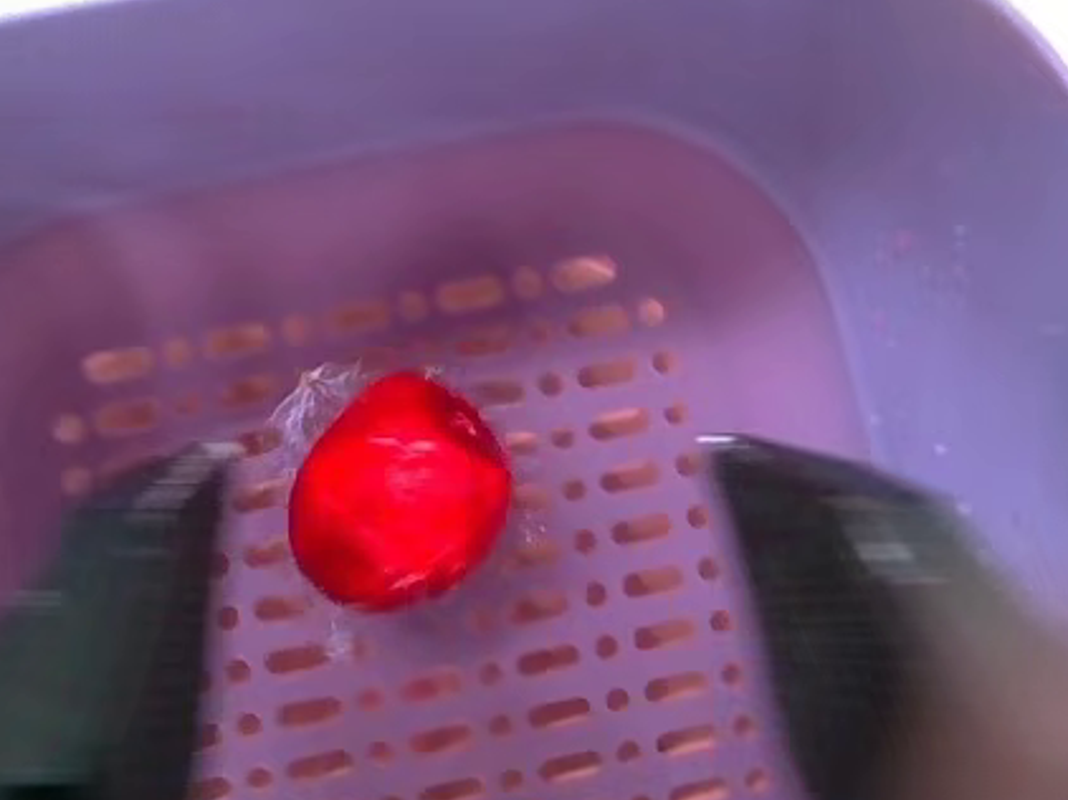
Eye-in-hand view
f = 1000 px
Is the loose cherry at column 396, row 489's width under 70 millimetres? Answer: yes
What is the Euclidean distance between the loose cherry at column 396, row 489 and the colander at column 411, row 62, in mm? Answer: approximately 49 millimetres
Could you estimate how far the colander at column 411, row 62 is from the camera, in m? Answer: approximately 0.105 metres
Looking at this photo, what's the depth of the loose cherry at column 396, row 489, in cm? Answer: approximately 12.0 centimetres
